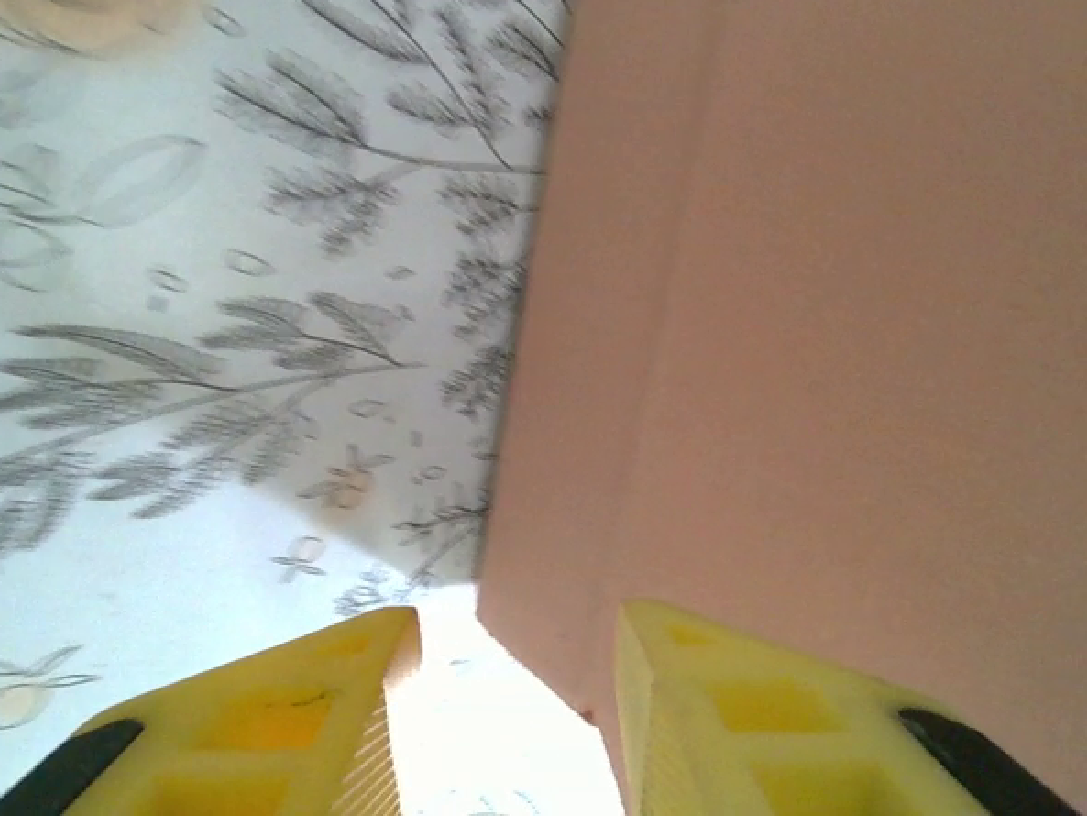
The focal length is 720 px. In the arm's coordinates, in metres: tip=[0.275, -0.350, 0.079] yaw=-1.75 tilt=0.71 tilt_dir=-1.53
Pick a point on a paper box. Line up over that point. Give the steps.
Paper box: at (796, 422)
Going straight down, the gripper lands at: (314, 483)
Gap right in the image: about 0.050 m
Gap up in the image: about 0.019 m
Image right, in the arm's axes = (cos(yaw), sin(yaw)) = (cos(-1.75), sin(-1.75)) = (-0.178, -0.984)
Image up, in the arm's axes = (-sin(yaw), cos(yaw)) = (0.984, -0.178)
Move = gap right * image right + gap up * image up = 0.050 * (-0.178, -0.984) + 0.019 * (0.984, -0.178) = (0.010, -0.053) m
New position = tip + move = (0.275, -0.350) + (0.010, -0.053) = (0.285, -0.403) m
Distance to move = sqrt(0.010^2 + (-0.053)^2) = 0.054 m
Lined up to begin with (within 0.02 m)? 0.054 >= 0.02, so no
